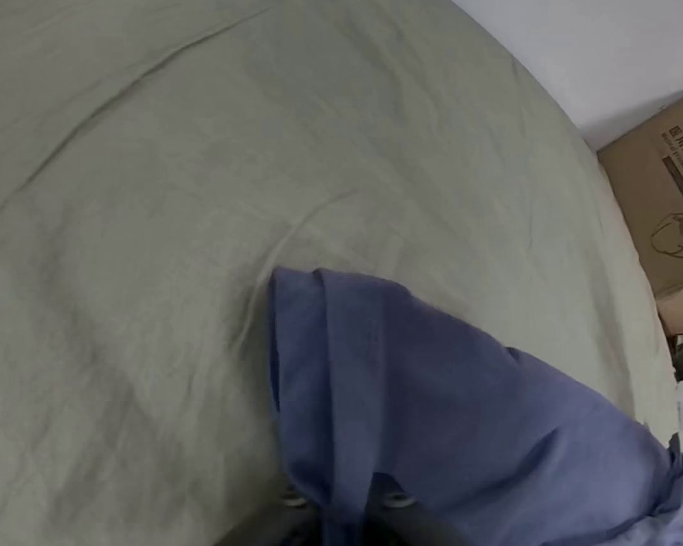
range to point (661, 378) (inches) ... 18.0
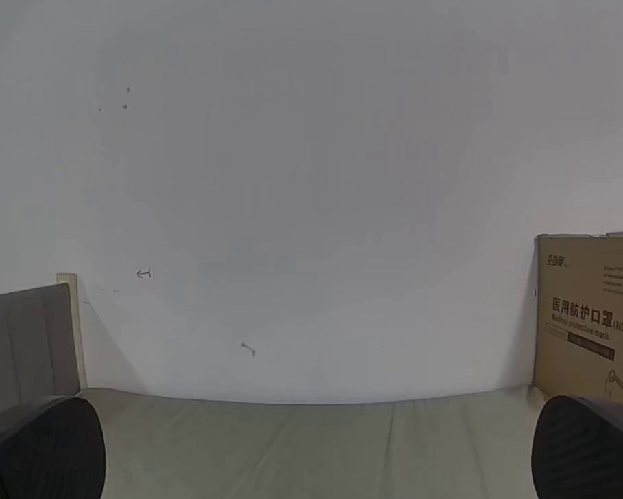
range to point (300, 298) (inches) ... 45.4
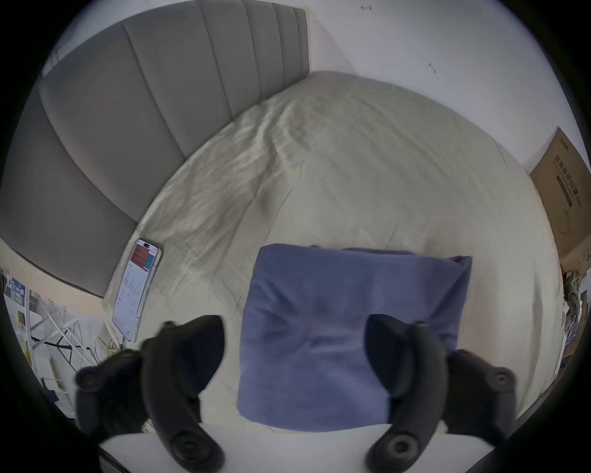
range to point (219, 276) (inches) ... 7.2
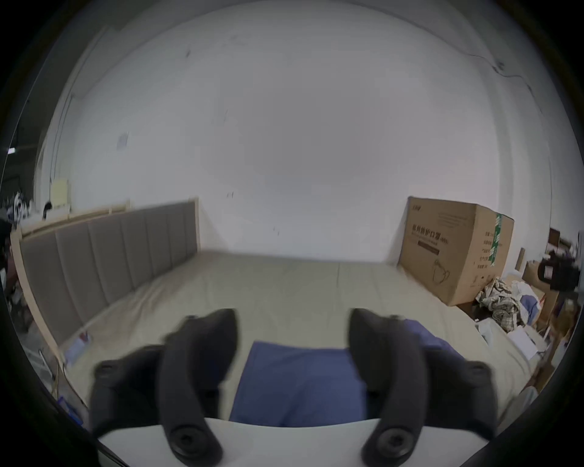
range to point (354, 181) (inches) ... 41.2
